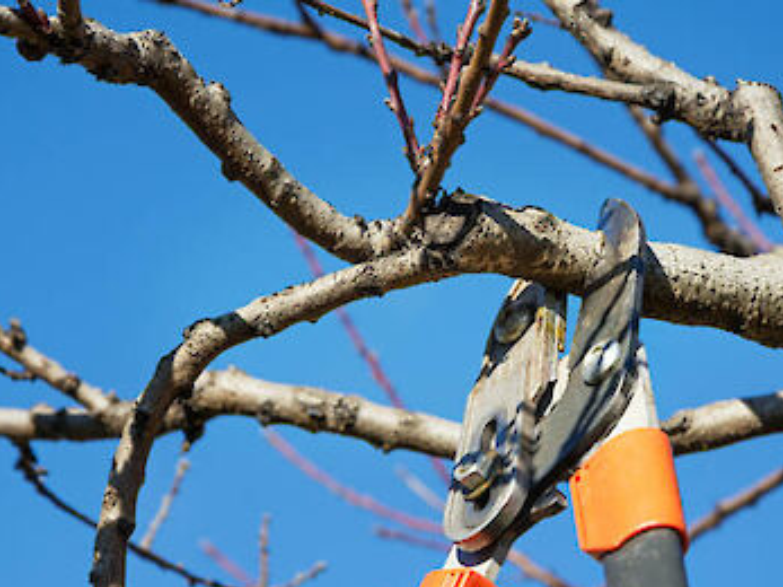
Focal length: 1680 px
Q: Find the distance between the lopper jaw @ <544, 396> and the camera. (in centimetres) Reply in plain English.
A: Seen from the camera, the lopper jaw @ <544, 396> lies at a depth of 77.3 centimetres.
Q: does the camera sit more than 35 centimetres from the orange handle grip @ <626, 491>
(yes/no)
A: Yes
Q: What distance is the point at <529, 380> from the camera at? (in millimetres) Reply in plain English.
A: Relative to the camera, the point at <529, 380> sits at a depth of 768 millimetres.
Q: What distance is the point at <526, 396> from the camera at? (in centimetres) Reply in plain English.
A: The camera is separated from the point at <526, 396> by 76.3 centimetres.
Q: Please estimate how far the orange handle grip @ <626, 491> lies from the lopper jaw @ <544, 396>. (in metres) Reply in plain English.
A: The orange handle grip @ <626, 491> and the lopper jaw @ <544, 396> sit about 0.088 metres from each other.
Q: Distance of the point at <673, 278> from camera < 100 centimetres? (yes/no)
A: Yes
